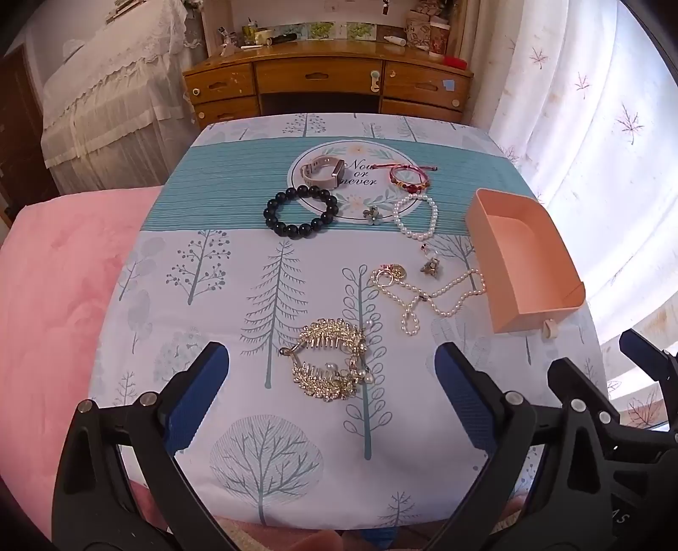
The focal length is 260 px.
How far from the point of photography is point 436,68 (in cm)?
70.3

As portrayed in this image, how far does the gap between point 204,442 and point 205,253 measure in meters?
0.216

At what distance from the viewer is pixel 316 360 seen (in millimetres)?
226

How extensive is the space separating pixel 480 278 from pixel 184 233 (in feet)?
1.255

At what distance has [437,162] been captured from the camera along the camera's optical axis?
0.398 m

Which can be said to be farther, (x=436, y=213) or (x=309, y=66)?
(x=309, y=66)

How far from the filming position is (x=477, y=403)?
6.8cm

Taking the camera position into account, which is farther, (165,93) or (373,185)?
(165,93)

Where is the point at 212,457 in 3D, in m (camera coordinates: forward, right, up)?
(0.170, -0.108, -0.173)

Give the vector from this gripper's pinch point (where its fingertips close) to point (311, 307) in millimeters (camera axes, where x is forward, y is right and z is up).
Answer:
(125, -20, -7)

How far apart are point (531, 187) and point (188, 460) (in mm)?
841

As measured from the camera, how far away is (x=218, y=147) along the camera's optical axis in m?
0.436

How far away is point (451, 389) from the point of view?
89 mm

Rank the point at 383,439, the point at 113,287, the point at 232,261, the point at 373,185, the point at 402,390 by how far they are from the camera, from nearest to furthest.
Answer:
the point at 383,439, the point at 402,390, the point at 232,261, the point at 373,185, the point at 113,287

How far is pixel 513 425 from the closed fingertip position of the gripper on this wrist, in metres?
0.096

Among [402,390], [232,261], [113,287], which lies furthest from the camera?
[113,287]

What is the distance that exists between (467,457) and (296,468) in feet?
0.502

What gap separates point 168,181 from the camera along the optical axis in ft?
1.261

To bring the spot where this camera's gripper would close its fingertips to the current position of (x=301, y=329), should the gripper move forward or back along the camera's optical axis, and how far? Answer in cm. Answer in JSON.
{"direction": "forward", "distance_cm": 11.2}

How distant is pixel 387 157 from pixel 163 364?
1.417 feet

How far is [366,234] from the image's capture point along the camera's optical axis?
30.6 centimetres

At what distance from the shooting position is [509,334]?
0.753 ft

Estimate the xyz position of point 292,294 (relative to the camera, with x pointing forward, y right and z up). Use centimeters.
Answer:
(26.3, -4.0, -2.9)

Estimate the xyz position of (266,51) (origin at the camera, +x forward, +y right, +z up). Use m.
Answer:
(0.800, -0.277, 0.908)

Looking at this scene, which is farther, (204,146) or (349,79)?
(349,79)

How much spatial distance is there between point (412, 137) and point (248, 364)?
0.469 metres

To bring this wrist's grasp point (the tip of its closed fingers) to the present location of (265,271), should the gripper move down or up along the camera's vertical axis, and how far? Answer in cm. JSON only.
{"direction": "up", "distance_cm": 2.9}
